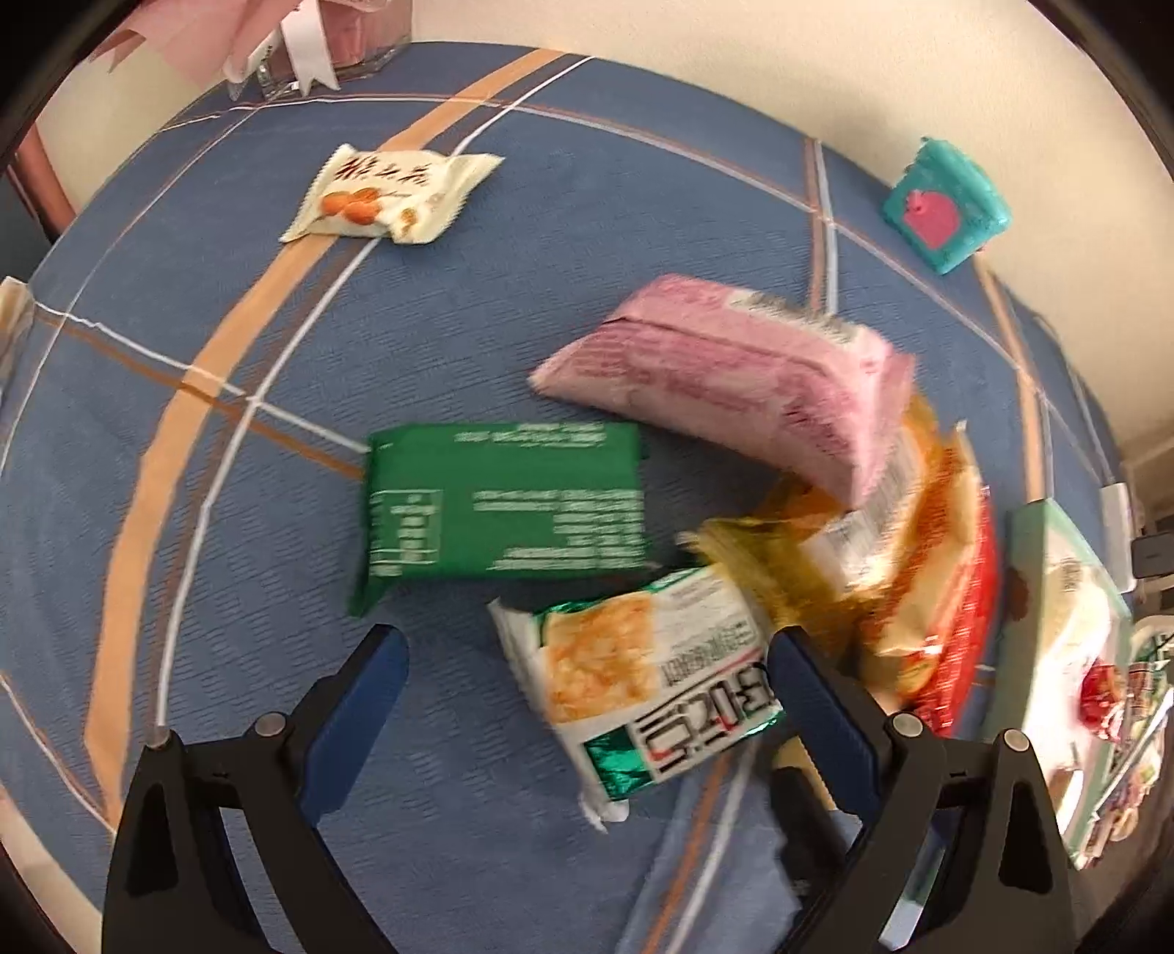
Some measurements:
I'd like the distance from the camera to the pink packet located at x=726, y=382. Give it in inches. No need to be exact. ~4 inches
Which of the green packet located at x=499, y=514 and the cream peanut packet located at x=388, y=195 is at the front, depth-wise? the green packet
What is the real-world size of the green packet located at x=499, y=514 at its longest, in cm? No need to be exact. ~7 centimeters
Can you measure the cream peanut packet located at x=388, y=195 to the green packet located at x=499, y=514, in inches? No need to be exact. ~6 inches
